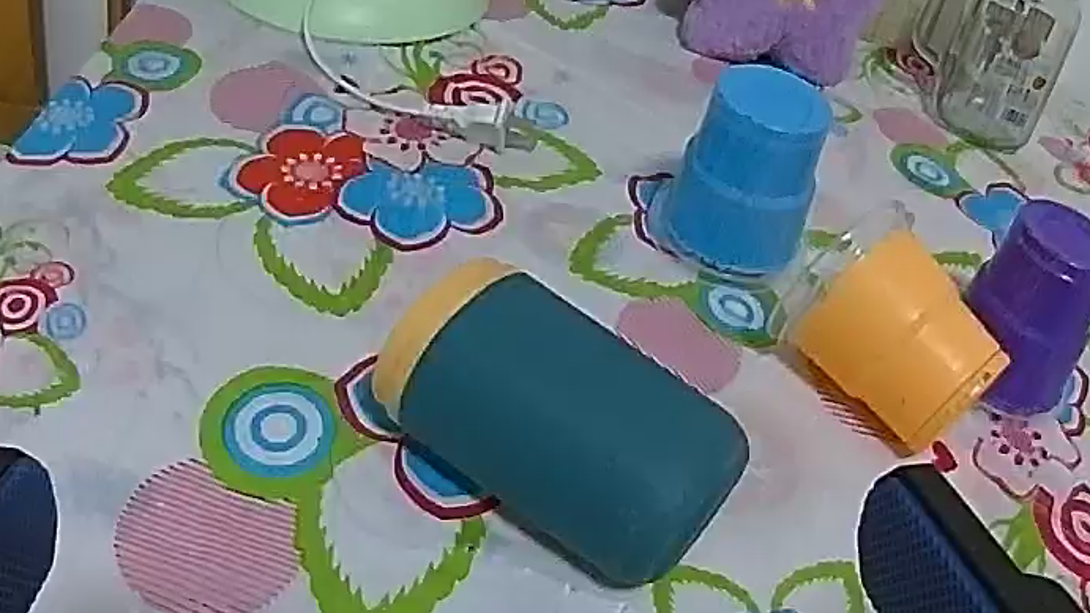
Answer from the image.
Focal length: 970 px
Which side edge, left or right, would the inverted purple cup seen at 1043,301 leave the frame through if it took the longest horizontal path out?
=> left
In a horizontally flipped copy of this photo, is the matte teal cylindrical cup seen at 570,419 to the right or left of the inverted purple cup seen at 1043,301?
=> right
Taking x as the pixel column, increasing rightward, which object would argmin over x return: the matte teal cylindrical cup seen at 570,419 or the tipped orange cup seen at 893,341?
=> the matte teal cylindrical cup
